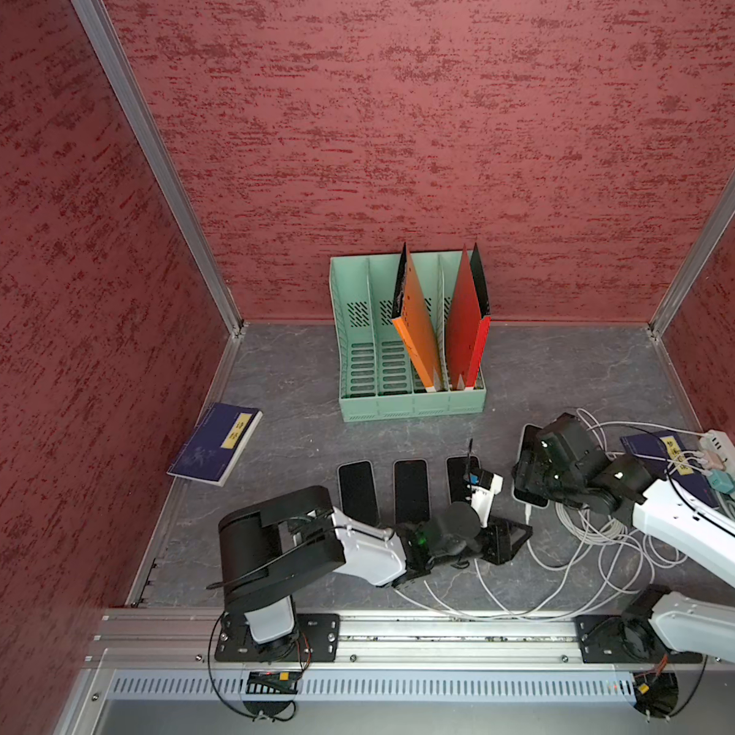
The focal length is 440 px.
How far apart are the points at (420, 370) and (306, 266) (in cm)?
43.6
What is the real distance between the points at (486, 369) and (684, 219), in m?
0.574
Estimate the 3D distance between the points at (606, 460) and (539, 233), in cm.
60.8
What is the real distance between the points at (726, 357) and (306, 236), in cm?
100.8
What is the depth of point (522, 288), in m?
1.182
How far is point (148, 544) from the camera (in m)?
0.906
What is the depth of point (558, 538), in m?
0.870
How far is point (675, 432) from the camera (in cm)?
100.6
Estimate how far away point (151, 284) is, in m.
0.902
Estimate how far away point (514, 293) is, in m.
1.196
